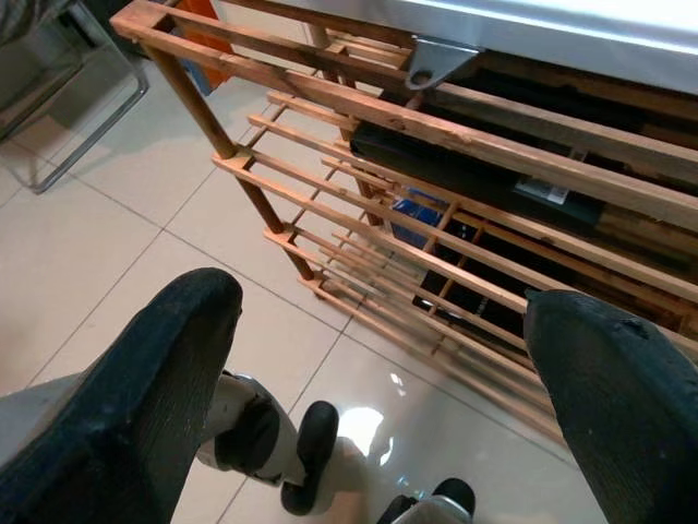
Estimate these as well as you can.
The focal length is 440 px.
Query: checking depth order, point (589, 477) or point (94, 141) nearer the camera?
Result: Point (589, 477)
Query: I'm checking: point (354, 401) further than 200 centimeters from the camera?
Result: No
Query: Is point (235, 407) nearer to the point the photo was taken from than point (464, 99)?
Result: No
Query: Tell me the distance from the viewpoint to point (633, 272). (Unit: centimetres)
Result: About 32 centimeters
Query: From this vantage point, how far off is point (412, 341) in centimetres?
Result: About 84 centimeters
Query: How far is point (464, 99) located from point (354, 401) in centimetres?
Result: About 66 centimeters
